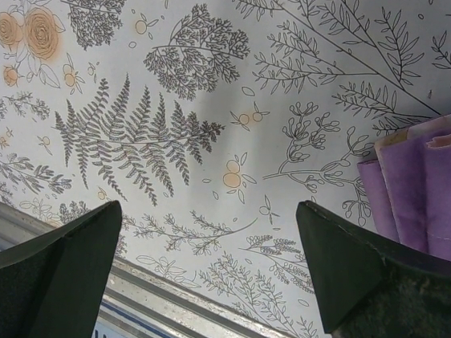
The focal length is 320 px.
(1) What advance is still needed to bring the fingertips level with the purple cloth @ column 371, row 173? Answer in mm. No need to be exact.
Solution: 24 millimetres.
(2) The purple cloth @ column 371, row 173 - right of the hand or not?
Solution: Yes.
